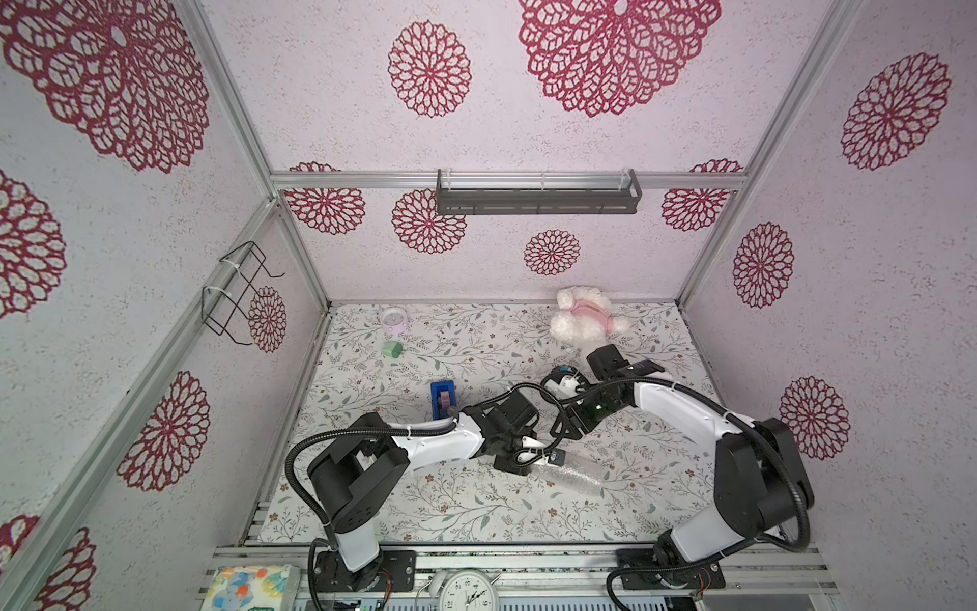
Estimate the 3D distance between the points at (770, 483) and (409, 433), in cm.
46.7
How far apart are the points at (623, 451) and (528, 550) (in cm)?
32.3
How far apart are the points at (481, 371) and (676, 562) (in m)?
0.61
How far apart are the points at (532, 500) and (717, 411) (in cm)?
47.2
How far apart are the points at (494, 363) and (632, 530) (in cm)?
52.4
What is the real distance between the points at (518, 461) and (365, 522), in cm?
35.5
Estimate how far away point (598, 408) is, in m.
0.76
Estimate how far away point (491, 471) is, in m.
0.88
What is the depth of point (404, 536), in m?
0.80
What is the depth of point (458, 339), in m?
1.14
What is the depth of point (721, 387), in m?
1.09
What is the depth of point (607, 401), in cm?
74.1
